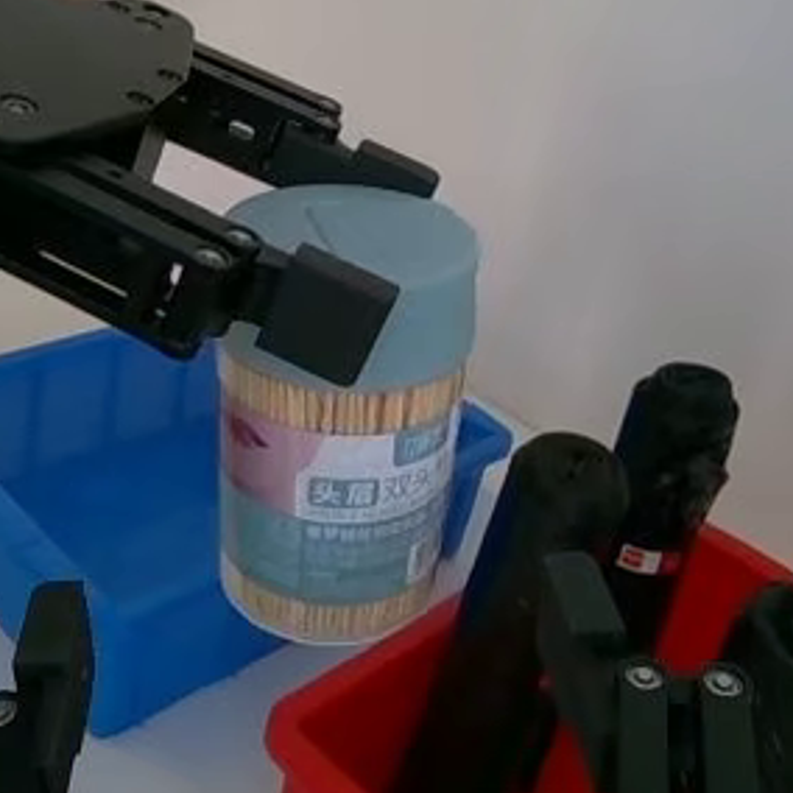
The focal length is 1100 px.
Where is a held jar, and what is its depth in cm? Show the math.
Position in the image: (344, 428)
Edges: (222, 405), (455, 426)
Size in the image = sqrt((455 - 222)**2 + (426 - 405)**2) = 234 px
True size ~ 4.3 cm
Depth = focal length * true size / size in the image = 1100 * 4.3 / 234 = 20.2 cm
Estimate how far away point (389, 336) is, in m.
0.187
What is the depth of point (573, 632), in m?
0.147
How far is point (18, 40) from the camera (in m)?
0.198
